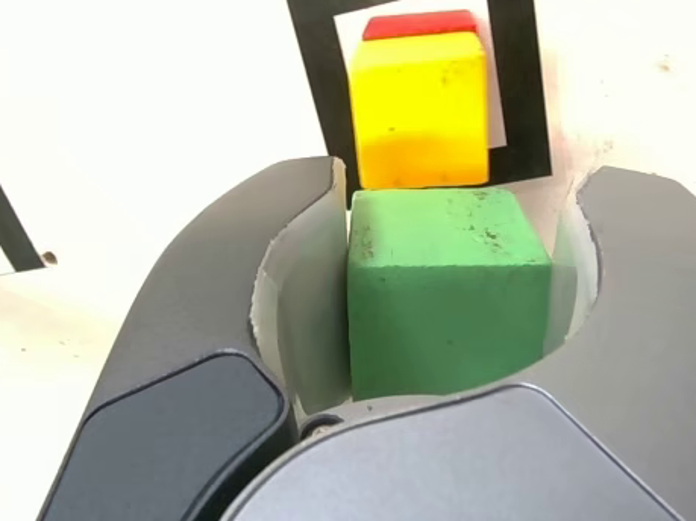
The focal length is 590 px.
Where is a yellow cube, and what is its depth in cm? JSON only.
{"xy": [417, 88], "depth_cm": 17.4}
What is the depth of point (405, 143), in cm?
18.2
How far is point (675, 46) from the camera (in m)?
0.236
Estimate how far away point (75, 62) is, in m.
0.268
